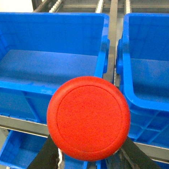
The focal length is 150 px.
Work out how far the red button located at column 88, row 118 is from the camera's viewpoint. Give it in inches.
Close to 2.4 inches.
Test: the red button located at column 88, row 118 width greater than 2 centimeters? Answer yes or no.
yes
